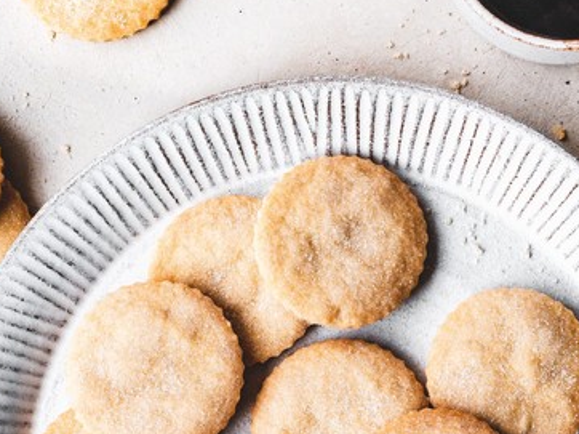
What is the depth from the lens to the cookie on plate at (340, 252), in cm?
51.8
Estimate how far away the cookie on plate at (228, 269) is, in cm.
53.0
